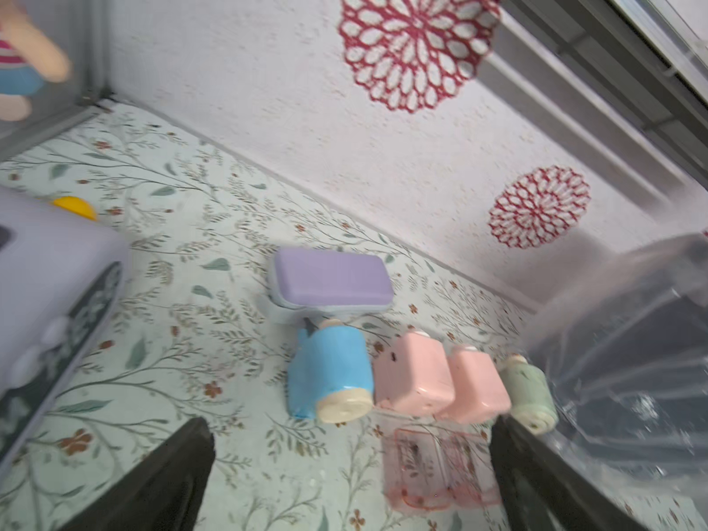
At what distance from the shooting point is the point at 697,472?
305 millimetres

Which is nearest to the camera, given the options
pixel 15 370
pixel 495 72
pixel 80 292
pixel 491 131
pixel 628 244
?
pixel 15 370

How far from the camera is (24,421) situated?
0.19 meters

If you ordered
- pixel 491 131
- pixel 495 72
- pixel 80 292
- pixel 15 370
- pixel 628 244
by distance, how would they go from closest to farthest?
1. pixel 15 370
2. pixel 80 292
3. pixel 495 72
4. pixel 491 131
5. pixel 628 244

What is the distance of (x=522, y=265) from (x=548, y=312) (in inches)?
8.30

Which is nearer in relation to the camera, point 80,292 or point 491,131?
point 80,292

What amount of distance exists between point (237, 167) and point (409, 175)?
28.2 cm

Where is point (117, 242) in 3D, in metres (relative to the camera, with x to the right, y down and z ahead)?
(-0.181, -0.017, 0.231)

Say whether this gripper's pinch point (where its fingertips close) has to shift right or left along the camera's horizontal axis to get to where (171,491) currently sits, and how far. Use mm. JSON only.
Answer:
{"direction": "left", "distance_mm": 45}

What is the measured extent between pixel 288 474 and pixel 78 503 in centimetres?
13.5

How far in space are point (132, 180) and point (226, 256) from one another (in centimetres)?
14.0

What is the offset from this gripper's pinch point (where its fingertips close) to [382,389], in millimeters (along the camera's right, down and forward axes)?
(29, 74, 223)

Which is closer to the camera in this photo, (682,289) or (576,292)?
(682,289)

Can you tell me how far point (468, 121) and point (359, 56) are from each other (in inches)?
7.27

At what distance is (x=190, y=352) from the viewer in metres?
0.27

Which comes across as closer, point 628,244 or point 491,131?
point 491,131

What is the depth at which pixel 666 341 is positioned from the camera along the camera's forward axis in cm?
30.7

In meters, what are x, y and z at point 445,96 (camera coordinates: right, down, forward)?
(0.136, -0.235, 0.434)

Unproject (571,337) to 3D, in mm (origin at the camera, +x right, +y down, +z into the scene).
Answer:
(286, 89, 386)

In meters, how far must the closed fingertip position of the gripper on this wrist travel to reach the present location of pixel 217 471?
0.20

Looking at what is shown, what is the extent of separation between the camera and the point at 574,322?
1.271ft

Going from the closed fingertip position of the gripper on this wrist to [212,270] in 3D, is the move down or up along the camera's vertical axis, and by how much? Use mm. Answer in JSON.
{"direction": "up", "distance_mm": 44}

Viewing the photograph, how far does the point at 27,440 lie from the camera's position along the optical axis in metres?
0.20

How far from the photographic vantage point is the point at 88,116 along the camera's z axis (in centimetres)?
39.1

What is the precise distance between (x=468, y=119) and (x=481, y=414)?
38.7cm

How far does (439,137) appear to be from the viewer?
47.3 cm

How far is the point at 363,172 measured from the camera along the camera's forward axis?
52.1 cm
